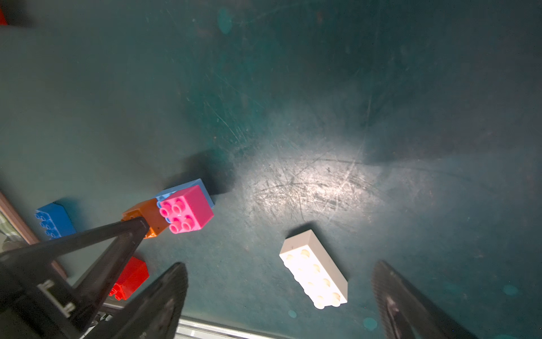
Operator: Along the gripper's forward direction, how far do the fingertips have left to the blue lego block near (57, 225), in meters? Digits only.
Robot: 0.181
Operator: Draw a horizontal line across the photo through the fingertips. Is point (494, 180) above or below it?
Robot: above
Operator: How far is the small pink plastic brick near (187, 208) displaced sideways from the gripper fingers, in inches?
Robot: 3.0 left
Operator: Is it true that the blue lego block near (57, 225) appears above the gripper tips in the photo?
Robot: yes
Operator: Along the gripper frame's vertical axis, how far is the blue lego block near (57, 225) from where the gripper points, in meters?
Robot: 0.138 down
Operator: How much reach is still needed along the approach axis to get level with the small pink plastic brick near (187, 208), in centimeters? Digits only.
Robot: 7.0
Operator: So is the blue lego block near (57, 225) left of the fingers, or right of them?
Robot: left
